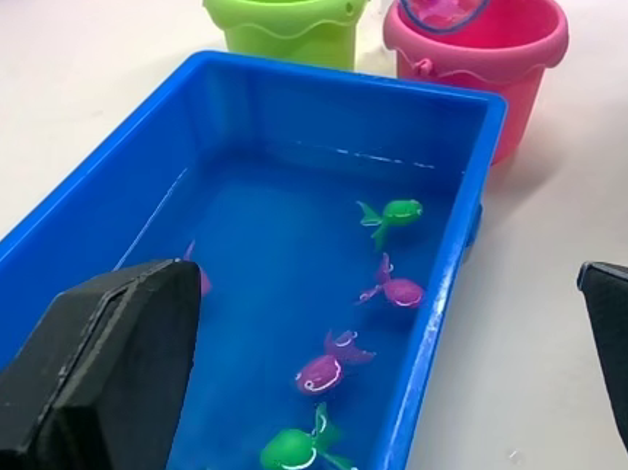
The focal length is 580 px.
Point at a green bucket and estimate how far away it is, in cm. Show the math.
Location: (279, 9)
Opposite edges: (210, 14), (360, 14)
Size in pixels = 360 − 210 = 150 px
Actual size ≈ 9.9 cm
Distance = focal length × actual size ÷ size in pixels = 580 × 9.9 ÷ 150 = 38.3 cm
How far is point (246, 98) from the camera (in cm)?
35.2
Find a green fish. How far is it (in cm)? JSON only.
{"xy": [402, 213], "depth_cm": 33.8}
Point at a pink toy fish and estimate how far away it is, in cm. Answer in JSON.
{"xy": [324, 373], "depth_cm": 26.5}
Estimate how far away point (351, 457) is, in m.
0.244
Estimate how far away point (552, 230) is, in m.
0.356
